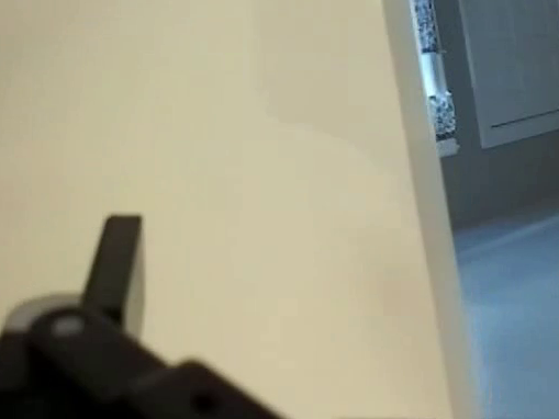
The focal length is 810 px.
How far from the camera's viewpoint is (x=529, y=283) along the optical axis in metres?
3.405

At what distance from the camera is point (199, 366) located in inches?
3.96

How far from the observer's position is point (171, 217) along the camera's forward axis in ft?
0.969

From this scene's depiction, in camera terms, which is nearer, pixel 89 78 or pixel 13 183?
pixel 89 78

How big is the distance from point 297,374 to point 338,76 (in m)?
0.097

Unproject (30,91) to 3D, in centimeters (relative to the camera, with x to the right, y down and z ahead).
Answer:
(-11.8, -5.6, 36.9)

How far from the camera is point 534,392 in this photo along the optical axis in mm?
2571

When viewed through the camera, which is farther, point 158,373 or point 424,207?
point 424,207

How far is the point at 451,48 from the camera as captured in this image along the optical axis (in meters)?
4.240

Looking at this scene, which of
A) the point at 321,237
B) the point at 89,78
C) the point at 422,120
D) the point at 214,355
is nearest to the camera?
the point at 422,120

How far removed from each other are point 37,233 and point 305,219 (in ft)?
0.670

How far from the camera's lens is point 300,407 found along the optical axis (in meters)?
0.259

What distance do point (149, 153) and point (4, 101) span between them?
137 millimetres

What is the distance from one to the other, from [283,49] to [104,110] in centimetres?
11.5

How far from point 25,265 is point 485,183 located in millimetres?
4139

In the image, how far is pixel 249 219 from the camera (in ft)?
0.849

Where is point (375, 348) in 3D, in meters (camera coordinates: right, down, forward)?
(0.026, 0.038, 0.227)

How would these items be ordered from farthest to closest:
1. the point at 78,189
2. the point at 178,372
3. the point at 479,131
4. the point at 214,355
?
the point at 479,131, the point at 78,189, the point at 214,355, the point at 178,372

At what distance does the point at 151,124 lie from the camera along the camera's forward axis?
11.51 inches

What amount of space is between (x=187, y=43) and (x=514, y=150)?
438.3cm

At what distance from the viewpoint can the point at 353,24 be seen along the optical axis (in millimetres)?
207

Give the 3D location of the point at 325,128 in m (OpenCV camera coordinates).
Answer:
(0.012, -0.022, 0.223)
